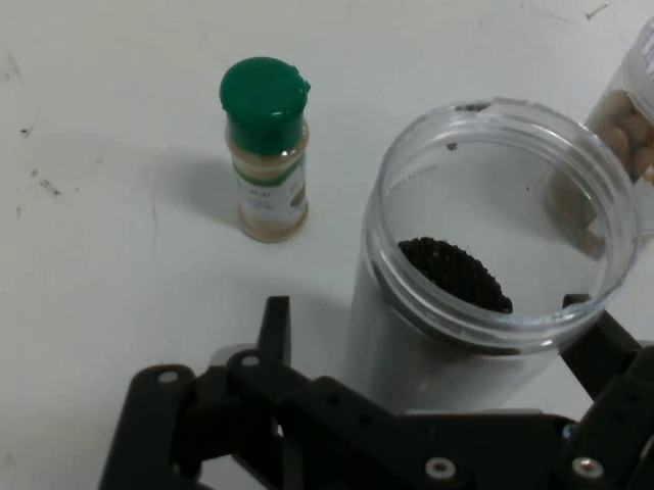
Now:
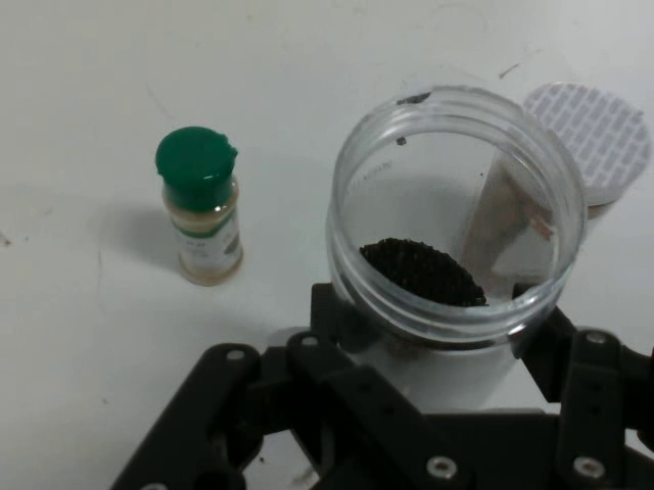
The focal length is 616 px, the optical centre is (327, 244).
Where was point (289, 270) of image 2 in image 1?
[357, 227]
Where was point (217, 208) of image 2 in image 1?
[284, 153]
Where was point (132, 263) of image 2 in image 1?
[188, 217]
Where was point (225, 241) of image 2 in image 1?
[292, 191]
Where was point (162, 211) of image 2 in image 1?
[223, 159]
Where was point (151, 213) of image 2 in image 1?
[210, 163]
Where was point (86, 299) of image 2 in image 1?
[140, 254]
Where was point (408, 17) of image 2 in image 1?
out of view
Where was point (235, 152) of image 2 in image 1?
[307, 86]
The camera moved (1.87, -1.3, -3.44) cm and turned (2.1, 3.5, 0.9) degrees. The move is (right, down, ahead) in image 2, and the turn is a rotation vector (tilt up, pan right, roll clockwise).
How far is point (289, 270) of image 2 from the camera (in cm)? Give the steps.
Same point in image 1: (357, 227)
Lens distortion: small
Without the rotation = (357, 227) rotated by (-2.1, -3.5, -0.9) degrees = (319, 249)
Parallax in x = 319 - 289 = 30 px
Pixels from centre = 319 - 327 = -8 px
Depth = (focal length * move right - pixels from centre * move ahead) / parallax = (616 * 1.87 - (-8) * (-3.44)) / 30 = (1151.92 - 27.52) / 30 = 1124.4 / 30 = 37.5 cm
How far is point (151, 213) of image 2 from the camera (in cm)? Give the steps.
Same point in image 1: (210, 163)
Lens distortion: small
Without the rotation = (210, 163) rotated by (-2.1, -3.5, -0.9) degrees = (170, 187)
Parallax in y = 187 - 213 = -26 px
Pixels from centre = 187 - 244 = -57 px
Depth = (focal length * move down - pixels from centre * move ahead) / parallax = (616 * (-1.3) - (-57) * (-3.44)) / (-26) = (-800.8 - 196.08) / (-26) = -996.88 / (-26) = 38.3 cm
